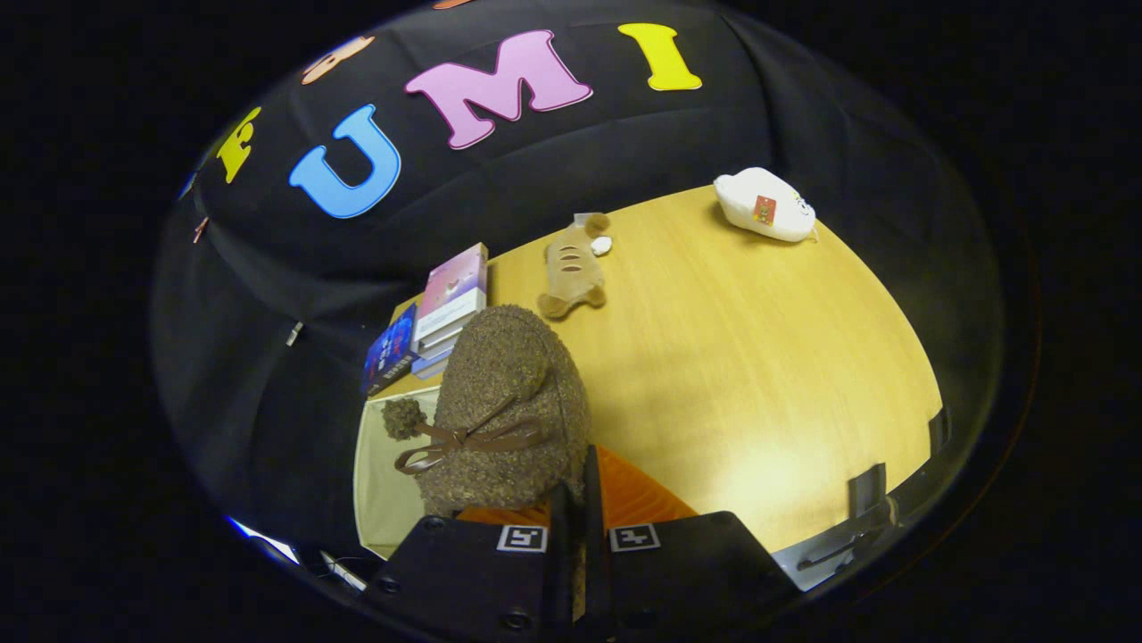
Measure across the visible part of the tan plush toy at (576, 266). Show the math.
Physical size ~ 9.9 cm
Edges: (546, 265), (601, 268)
Apparent size = sqrt((601 - 546)**2 + (268 - 265)**2) = 55 px
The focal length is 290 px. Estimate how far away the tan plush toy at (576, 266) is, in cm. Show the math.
Depth = focal length * physical size / apparent size = 290 * 9.9 / 55 = 52.2 cm
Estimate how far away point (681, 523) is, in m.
0.06
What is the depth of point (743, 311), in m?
0.39
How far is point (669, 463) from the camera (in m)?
0.31
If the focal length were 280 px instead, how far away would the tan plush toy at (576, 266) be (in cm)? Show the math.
Depth = focal length * physical size / apparent size = 280 * 9.9 / 55 = 50.4 cm
